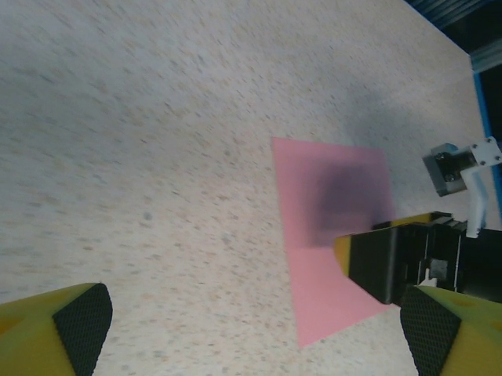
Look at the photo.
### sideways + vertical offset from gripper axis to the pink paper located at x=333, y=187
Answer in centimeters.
Shift 8.4 centimetres right and 7.7 centimetres down.

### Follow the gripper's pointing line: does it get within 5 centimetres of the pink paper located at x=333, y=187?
nope

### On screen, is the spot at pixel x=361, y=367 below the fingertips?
Yep.

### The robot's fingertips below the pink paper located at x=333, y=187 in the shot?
Yep.

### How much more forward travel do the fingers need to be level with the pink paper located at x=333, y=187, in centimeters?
Still 22.7 centimetres.

